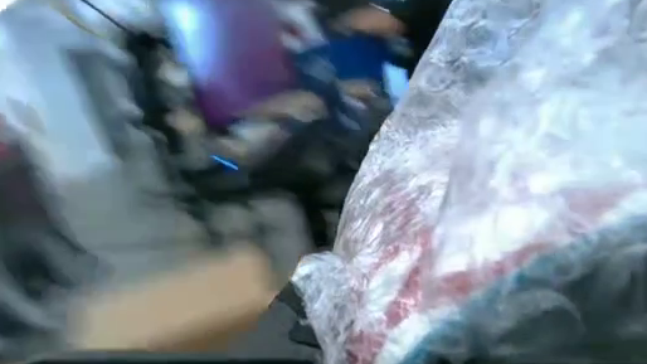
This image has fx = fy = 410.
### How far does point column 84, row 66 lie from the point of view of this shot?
255.2 cm

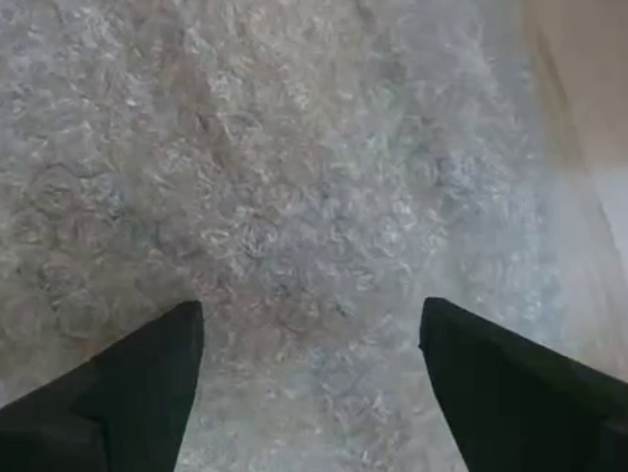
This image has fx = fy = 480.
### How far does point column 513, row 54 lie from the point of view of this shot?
16.0 cm

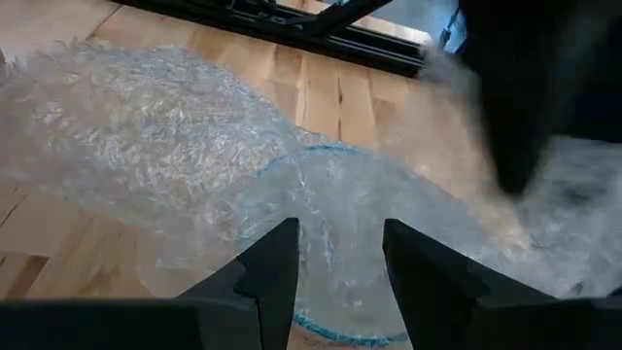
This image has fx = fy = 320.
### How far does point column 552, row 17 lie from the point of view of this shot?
8.8 cm

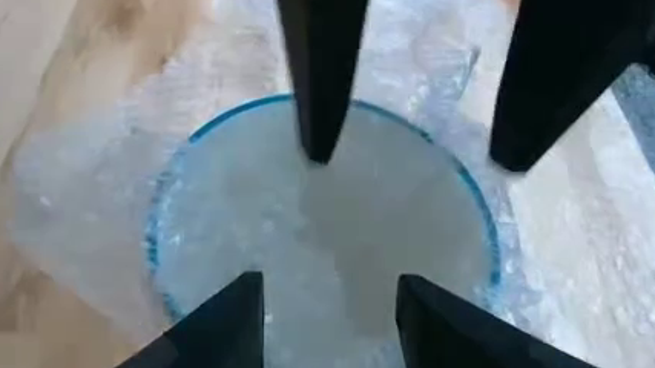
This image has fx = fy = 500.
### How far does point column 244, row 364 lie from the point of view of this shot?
7.7 cm

